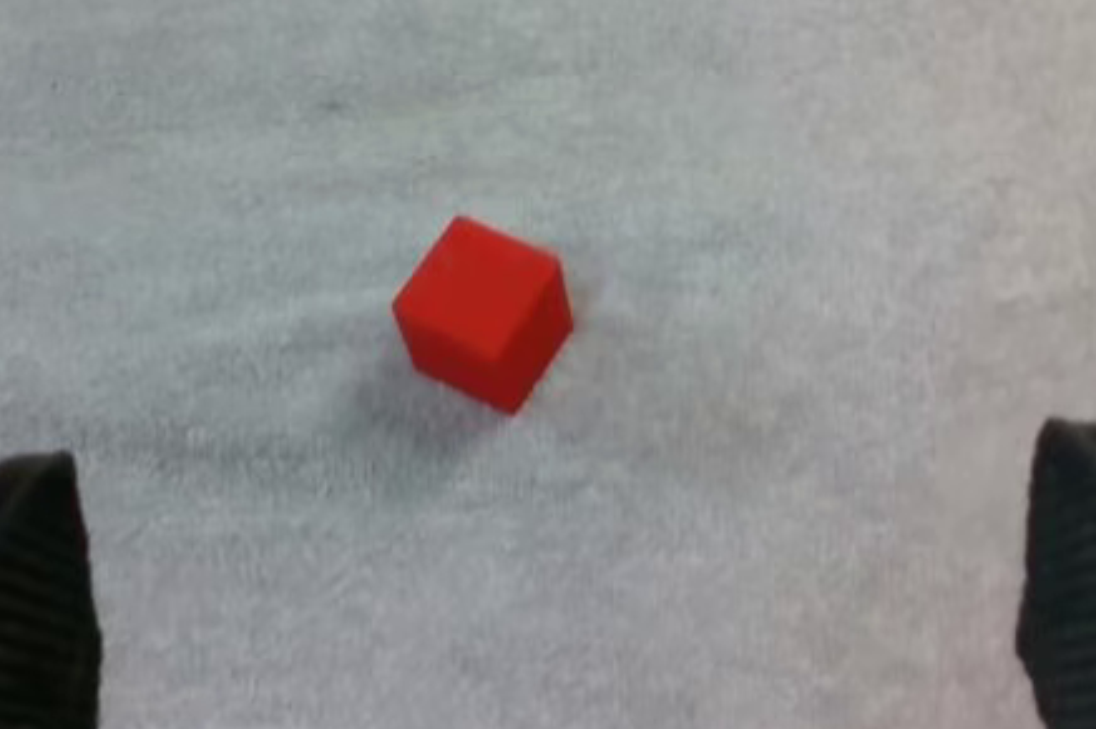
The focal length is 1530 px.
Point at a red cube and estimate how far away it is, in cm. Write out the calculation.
Position in the image: (483, 310)
Endpoints: (417, 266), (551, 356)
Apparent span = sqrt((551 - 417)^2 + (356 - 266)^2) = 161 px
Physical span ≈ 5.1 cm
Distance = focal length * physical span / apparent span = 1530 * 5.1 / 161 = 48.5 cm
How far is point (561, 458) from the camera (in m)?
0.473
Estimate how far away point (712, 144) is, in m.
0.533
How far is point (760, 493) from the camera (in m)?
0.457
